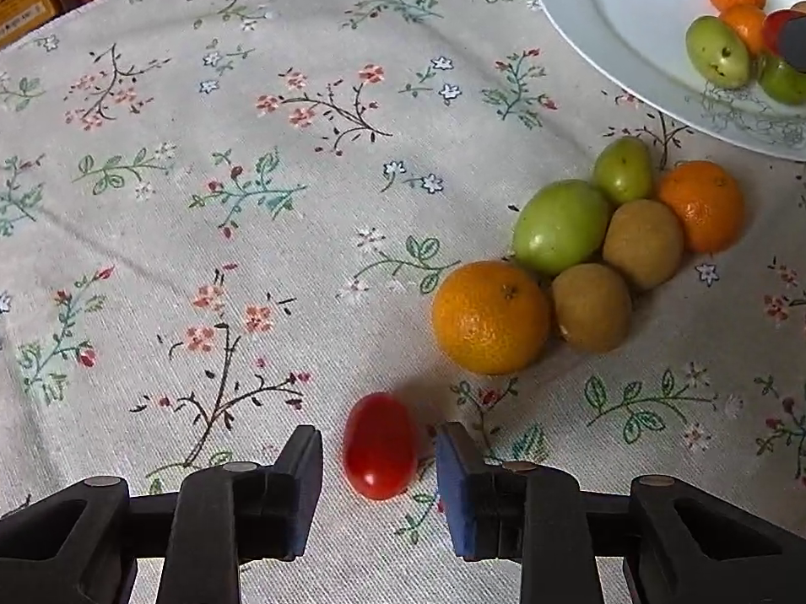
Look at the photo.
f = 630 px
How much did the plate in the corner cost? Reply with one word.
Unknown
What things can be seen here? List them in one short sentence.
There are orange, green, brown and red fruits, part of a white plate, a floral cloth and black gripper fingers.
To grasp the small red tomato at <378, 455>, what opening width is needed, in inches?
0.8 in
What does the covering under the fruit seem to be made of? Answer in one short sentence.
It seems to be made of woven fabric.
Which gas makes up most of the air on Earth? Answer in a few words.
Mostly nitrogen gas
